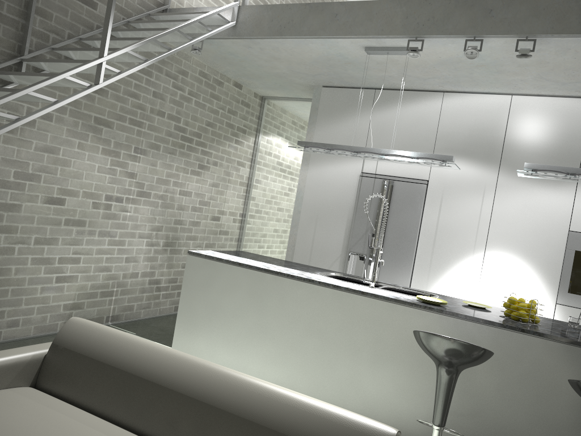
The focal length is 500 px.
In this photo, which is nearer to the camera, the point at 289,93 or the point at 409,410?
the point at 409,410

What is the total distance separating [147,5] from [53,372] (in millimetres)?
3779

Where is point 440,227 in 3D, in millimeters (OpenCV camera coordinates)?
(1573, 104, 5273)

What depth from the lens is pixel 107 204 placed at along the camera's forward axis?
4.91 metres

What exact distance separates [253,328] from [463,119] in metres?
3.09

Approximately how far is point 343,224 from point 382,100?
1.46 m

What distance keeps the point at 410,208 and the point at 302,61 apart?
75.4 inches

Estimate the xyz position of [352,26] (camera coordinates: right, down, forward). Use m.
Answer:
(0.52, -1.61, 4.24)

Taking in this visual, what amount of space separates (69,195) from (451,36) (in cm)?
349

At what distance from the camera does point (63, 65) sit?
374cm

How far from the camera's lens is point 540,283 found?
4825 millimetres

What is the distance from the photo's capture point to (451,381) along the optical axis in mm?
2890

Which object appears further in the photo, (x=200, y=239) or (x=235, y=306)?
(x=200, y=239)

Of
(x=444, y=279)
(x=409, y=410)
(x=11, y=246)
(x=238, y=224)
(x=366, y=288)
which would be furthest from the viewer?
(x=238, y=224)

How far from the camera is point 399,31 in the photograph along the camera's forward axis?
160 inches

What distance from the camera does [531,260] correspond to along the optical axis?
4877 mm

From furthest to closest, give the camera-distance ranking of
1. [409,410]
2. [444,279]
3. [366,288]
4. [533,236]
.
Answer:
1. [444,279]
2. [533,236]
3. [366,288]
4. [409,410]

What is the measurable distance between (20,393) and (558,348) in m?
2.99

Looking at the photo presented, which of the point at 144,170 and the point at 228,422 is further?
the point at 144,170

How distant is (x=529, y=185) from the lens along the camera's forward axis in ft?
16.2

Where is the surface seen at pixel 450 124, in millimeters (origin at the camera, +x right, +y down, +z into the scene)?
(1682, -989, 5297)

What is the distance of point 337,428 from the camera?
6.35 ft

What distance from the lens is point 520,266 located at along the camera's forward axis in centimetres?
492
